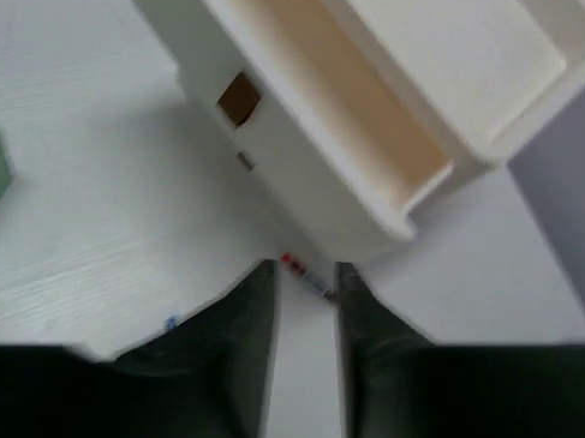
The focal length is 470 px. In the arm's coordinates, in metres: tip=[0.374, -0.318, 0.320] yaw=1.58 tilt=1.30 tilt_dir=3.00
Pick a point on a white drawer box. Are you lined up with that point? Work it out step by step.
White drawer box: at (377, 63)
Going straight down, the gripper lands at: (152, 353)
Offset right in the image ≈ 0.082 m
Offset up in the image ≈ 0.165 m
Image right, in the arm's axes = (cos(yaw), sin(yaw)) = (cos(1.58), sin(1.58)) = (-0.009, 1.000)
Image up, in the arm's axes = (-sin(yaw), cos(yaw)) = (-1.000, -0.009)
Move = offset right * image right + offset up * image up = 0.082 * (-0.009, 1.000) + 0.165 * (-1.000, -0.009) = (-0.166, 0.081) m
Target = tip + move = (0.374, -0.318) + (-0.166, 0.081) = (0.208, -0.237) m
Length of the move = sqrt((-0.166)^2 + 0.081^2) = 0.185 m
Lined up (within 0.02 m)? 0.185 >= 0.02, so no
